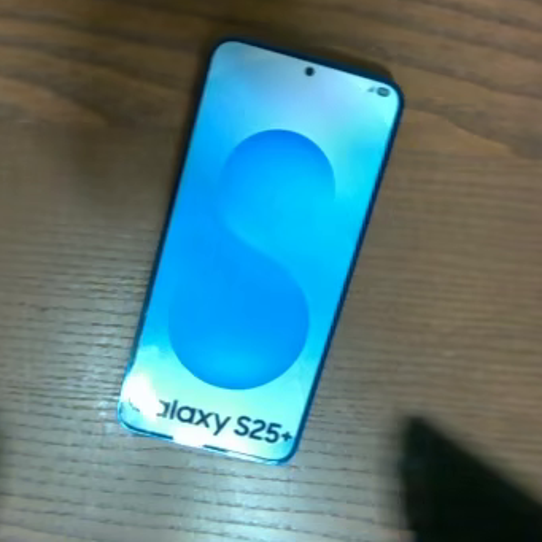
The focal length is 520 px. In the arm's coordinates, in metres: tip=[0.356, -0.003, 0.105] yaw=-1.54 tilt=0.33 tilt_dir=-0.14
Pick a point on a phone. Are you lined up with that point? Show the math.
Phone: at (298, 113)
Where the gripper would land: (179, 309)
Gap right in the picture ≈ 0.042 m
Gap up in the picture ≈ 0.074 m
Picture right, in the arm's axes = (cos(yaw), sin(yaw)) = (cos(-1.54), sin(-1.54)) = (0.031, -1.000)
Picture up, in the arm's axes = (-sin(yaw), cos(yaw)) = (1.000, 0.031)
Move = gap right × picture right + gap up × picture up = 0.042 × (0.031, -1.000) + 0.074 × (1.000, 0.031) = (0.075, -0.040) m
Target = tip + move = (0.356, -0.003) + (0.075, -0.040) = (0.431, -0.043) m
Distance to move = √(0.075² + (-0.040)²) = 0.085 m
Lined up (within 0.02 m)? 0.085 ≥ 0.02, so no
